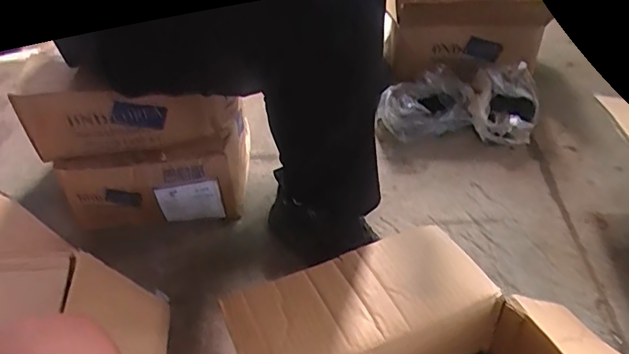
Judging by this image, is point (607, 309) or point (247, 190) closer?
point (607, 309)

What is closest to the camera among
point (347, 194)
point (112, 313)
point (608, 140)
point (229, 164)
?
point (112, 313)

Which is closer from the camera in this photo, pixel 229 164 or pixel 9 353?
pixel 9 353

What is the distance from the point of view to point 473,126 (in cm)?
108.4

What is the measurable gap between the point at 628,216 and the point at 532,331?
17.00 inches

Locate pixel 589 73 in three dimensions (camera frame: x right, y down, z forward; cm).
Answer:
(64.7, -24.2, 125.2)

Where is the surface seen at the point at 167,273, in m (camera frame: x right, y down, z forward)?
(-0.240, 0.158, 0.871)

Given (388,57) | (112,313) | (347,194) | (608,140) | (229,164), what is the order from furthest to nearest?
(388,57) > (608,140) > (229,164) > (347,194) > (112,313)

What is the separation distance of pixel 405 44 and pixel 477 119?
297 mm

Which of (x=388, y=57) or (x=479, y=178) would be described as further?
(x=388, y=57)

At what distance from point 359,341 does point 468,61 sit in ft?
2.78

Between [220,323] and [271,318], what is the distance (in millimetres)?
187

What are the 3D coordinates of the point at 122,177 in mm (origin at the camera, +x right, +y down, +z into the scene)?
(-301, 2, 835)

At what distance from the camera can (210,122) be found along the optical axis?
84.7 centimetres

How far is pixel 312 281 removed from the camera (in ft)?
2.10

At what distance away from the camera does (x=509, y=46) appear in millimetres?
1208

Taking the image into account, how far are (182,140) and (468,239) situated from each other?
19.46 inches

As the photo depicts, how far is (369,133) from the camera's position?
649mm

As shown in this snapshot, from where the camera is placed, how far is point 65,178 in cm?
79.6

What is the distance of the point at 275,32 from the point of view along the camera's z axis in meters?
0.65

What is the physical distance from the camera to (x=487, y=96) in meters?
1.06

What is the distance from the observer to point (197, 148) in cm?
88.2

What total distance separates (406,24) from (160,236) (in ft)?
2.36
